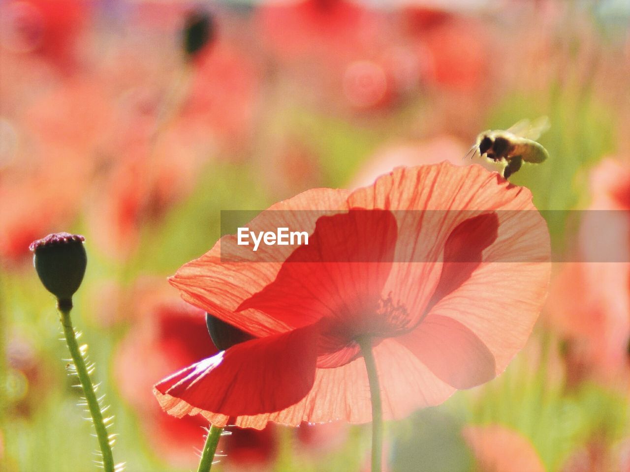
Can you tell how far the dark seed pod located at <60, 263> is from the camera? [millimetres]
206 mm

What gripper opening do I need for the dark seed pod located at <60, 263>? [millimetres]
12 mm

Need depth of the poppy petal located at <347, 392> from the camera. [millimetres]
231 mm

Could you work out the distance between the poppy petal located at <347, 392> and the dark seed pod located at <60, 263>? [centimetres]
6.2 cm

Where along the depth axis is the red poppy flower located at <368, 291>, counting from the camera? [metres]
0.214 m

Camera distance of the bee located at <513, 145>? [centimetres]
22.3 cm

